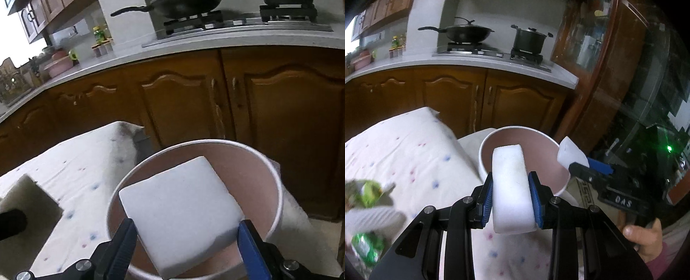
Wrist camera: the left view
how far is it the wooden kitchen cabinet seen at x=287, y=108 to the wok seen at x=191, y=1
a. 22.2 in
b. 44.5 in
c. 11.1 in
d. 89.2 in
a
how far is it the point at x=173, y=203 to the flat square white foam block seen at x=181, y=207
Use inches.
0.2 in
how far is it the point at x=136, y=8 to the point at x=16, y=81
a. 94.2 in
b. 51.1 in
b
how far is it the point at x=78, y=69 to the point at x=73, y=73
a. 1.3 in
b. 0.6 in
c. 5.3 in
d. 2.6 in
d
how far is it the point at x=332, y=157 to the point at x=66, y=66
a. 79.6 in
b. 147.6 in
a
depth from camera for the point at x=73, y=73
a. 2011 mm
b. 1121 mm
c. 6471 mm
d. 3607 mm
b
